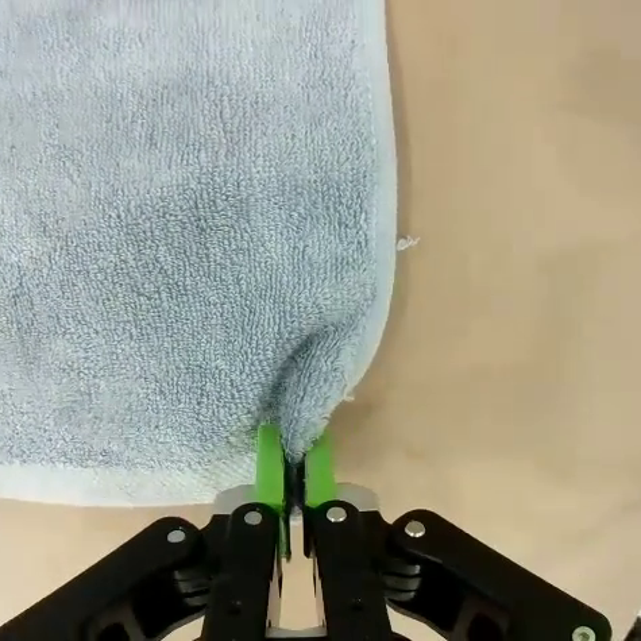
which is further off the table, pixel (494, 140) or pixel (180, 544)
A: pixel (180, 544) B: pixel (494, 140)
A
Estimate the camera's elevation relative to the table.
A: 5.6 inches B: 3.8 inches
A
